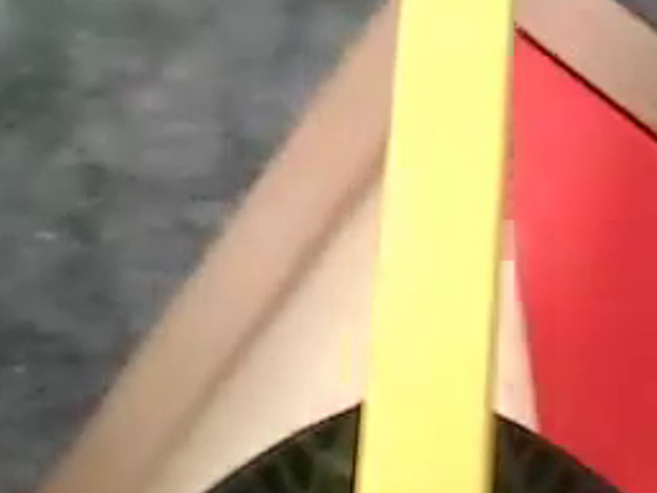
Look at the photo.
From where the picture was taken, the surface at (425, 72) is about 10.1 cm away.
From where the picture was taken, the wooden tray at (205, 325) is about 15.4 cm away.
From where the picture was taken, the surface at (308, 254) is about 15.3 cm away.
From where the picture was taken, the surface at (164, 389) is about 15.7 cm away.
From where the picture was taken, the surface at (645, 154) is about 14.0 cm away.
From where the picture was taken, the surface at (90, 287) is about 16.2 cm away.
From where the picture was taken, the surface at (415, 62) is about 10.1 cm away.
